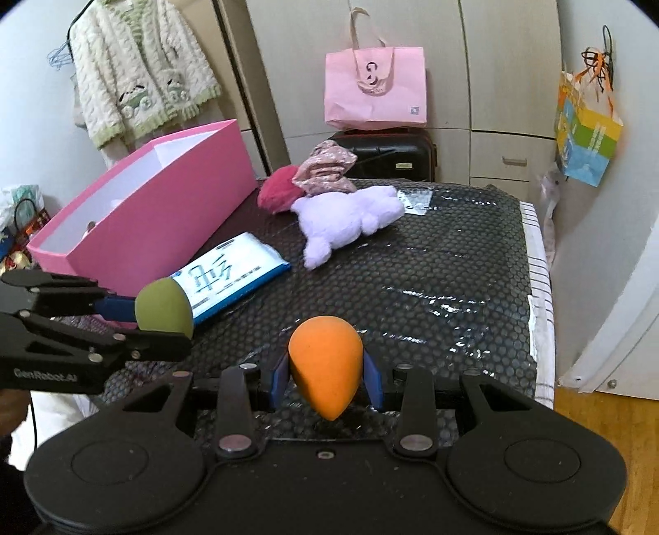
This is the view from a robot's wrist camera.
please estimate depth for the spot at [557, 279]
Roughly 88.1 centimetres from the viewpoint.
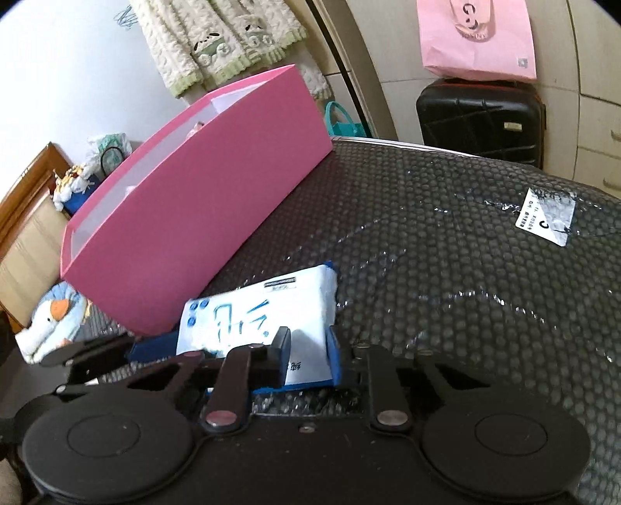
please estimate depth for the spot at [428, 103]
Roughly 61.8 centimetres from the viewpoint.
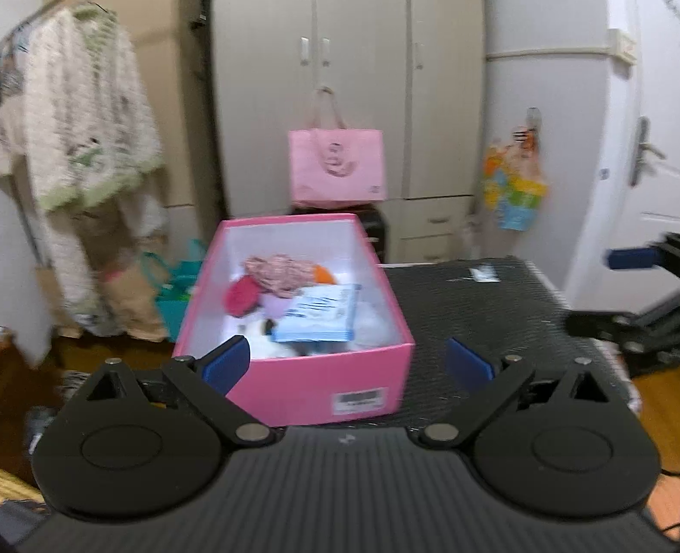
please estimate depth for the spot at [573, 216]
Roughly 76.2 centimetres from the viewpoint.
